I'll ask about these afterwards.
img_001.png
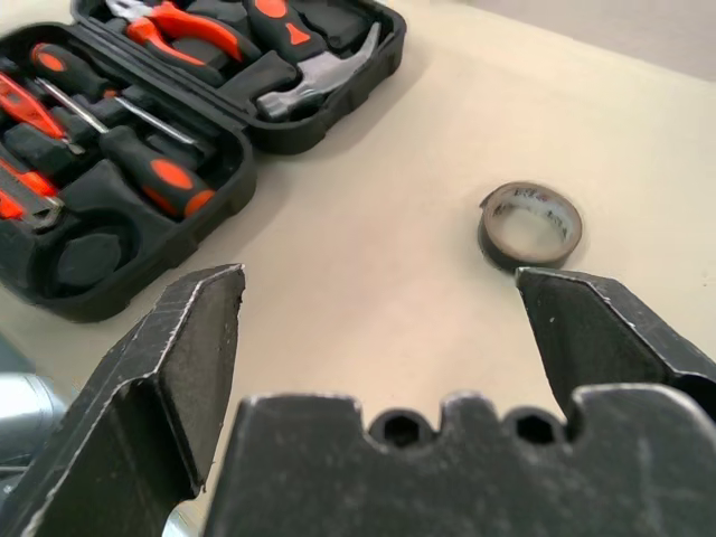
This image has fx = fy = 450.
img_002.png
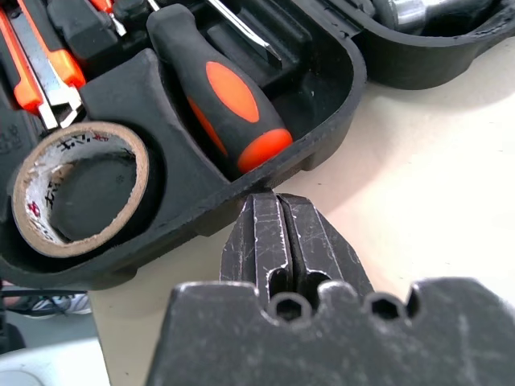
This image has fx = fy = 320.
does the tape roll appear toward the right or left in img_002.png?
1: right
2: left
2
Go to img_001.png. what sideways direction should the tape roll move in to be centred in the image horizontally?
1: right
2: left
2
